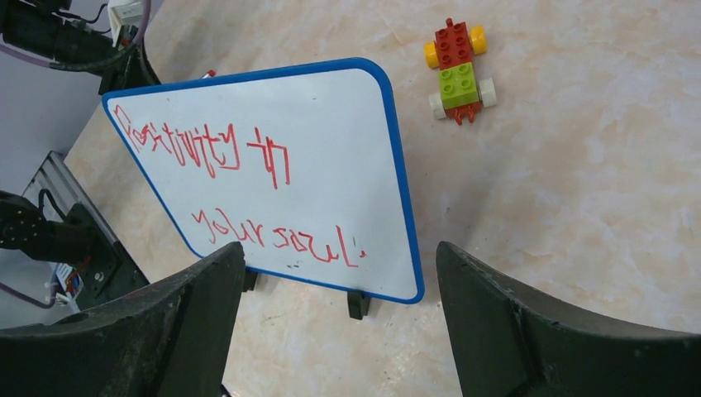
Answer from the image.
Operator: Depth of the spot at (x=624, y=183) from the viewer?
A. 19.5 cm B. 29.0 cm C. 13.0 cm D. 43.4 cm
Robot: B. 29.0 cm
Operator: So how far away from us is the spot at (x=624, y=57) in this picture?
A. 55.5 cm B. 171.8 cm C. 97.7 cm D. 31.6 cm
Robot: D. 31.6 cm
Operator: If you measured straight from the spot at (x=56, y=190) to the spot at (x=624, y=57) with a ruler, what would you get?
A. 22.6 cm B. 11.2 cm C. 91.7 cm D. 45.5 cm
Robot: C. 91.7 cm
